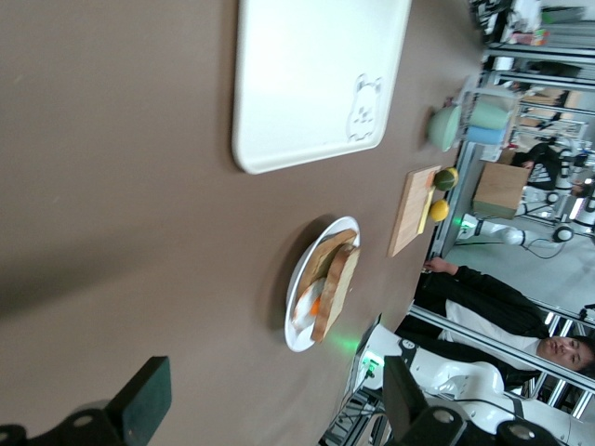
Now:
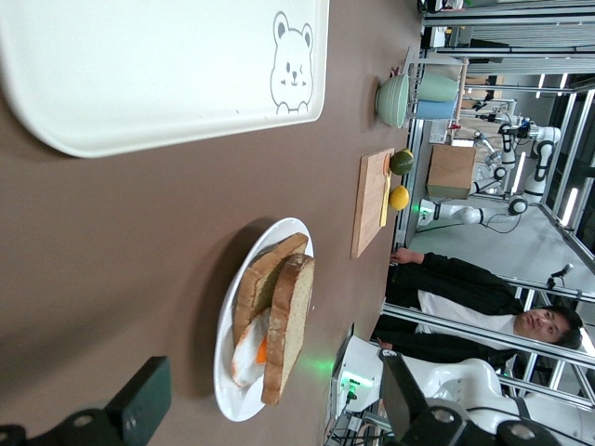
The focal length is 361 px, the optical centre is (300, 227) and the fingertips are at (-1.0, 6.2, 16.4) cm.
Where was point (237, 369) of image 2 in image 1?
[297, 314]
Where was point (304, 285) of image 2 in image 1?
[350, 266]
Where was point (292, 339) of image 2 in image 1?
[336, 302]
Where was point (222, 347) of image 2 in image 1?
[293, 297]
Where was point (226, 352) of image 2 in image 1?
[293, 301]
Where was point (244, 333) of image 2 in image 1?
[305, 290]
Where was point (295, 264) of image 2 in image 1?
[346, 250]
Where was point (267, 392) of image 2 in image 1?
[315, 333]
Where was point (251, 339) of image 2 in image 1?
[309, 296]
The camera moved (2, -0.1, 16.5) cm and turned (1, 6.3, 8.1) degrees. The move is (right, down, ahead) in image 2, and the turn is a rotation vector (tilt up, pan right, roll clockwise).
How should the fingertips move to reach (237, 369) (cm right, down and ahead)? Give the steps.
Same point in image 1: (297, 314)
Lens distortion: small
Without the rotation = (297, 314) rotated by (-1, -6.3, -8.1) degrees = (270, 324)
Disparity in y = 324 − 369 = -45 px
Pixels from centre = 324 − 227 = 97 px
Depth = (focal length × move down − pixels from centre × move ahead) ÷ disparity = (361 × (-0.1) − 97 × 16.5) ÷ (-45) = (-36.1 − 1600.5) ÷ (-45) = -1636.6 ÷ (-45) = 36.4 cm
Right of the camera = (x − centre x) × depth ÷ focal length = (237 − 300) × 36.4 ÷ 361 = -6.4 cm
Down from the camera = (y − centre y) × depth ÷ focal length = (369 − 227) × 36.4 ÷ 361 = 14.3 cm
From the fingertips = (right, down, depth) − fingertips = (-6.4, 14.3, 36.4) − (-1.0, 6.2, 16.4) = (-5.4, 8.1, 20.0) cm
Would the fingertips close on that exact spot? no
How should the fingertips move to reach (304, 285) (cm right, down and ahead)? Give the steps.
Same point in image 1: (350, 266)
Lens distortion: small
Without the rotation = (350, 266) rotated by (-1, -6.3, -8.1) degrees = (316, 267)
Disparity in y = 267 − 285 = -18 px
Pixels from centre = 267 − 227 = 40 px
Depth = (focal length × move down − pixels from centre × move ahead) ÷ disparity = (361 × (-0.1) − 40 × 16.5) ÷ (-18) = (-36.1 − 660) ÷ (-18) = -696.1 ÷ (-18) = 38.7 cm
Right of the camera = (x − centre x) × depth ÷ focal length = (304 − 300) × 38.7 ÷ 361 = 0.4 cm
Down from the camera = (y − centre y) × depth ÷ focal length = (285 − 227) × 38.7 ÷ 361 = 6.2 cm
From the fingertips = (right, down, depth) − fingertips = (0.4, 6.2, 38.7) − (-1.0, 6.2, 16.4) = (1.4, 0.0, 22.3) cm
Would the fingertips close on that exact spot? no
